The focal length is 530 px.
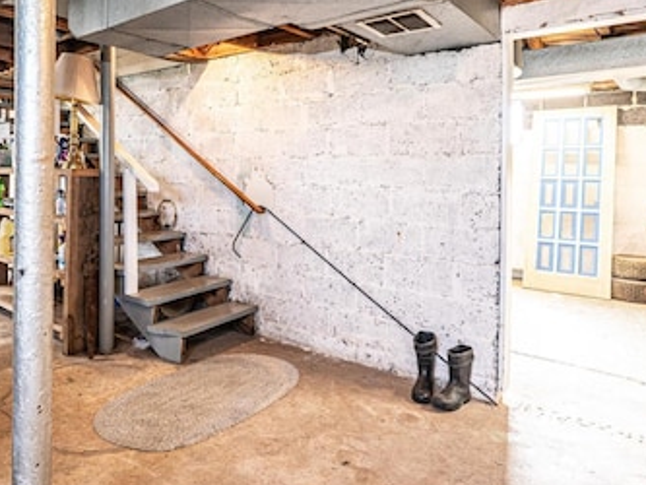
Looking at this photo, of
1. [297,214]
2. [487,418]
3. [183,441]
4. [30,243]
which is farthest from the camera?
[297,214]

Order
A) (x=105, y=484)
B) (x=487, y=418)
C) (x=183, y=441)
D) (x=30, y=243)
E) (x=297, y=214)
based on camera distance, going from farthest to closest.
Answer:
(x=297, y=214)
(x=487, y=418)
(x=183, y=441)
(x=105, y=484)
(x=30, y=243)

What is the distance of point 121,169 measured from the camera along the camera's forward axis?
163 inches

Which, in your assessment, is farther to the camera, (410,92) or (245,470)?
(410,92)

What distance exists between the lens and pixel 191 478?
228 centimetres

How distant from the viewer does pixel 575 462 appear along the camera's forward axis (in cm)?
284

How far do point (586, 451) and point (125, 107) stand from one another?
424 cm

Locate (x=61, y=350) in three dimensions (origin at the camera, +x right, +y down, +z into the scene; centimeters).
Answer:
(-186, 77, 358)

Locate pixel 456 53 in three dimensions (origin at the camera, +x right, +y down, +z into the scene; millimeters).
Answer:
(765, -1137, 3290)

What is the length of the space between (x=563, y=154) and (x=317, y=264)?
3.98m

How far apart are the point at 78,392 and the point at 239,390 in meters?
0.93

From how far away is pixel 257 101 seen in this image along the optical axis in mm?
4049

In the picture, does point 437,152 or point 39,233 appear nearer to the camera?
point 39,233

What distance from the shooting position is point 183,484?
7.33ft

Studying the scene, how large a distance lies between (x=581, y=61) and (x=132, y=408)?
381 centimetres

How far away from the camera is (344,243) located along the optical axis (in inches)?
149

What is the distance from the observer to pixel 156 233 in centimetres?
430

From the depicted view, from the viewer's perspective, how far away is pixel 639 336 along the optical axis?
16.7 ft

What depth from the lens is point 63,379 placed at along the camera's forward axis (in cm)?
311

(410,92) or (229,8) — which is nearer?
(229,8)

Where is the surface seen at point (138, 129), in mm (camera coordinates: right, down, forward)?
(-1741, -1070, 4710)

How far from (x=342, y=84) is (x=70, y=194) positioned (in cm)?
202

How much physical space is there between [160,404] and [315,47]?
8.46 feet
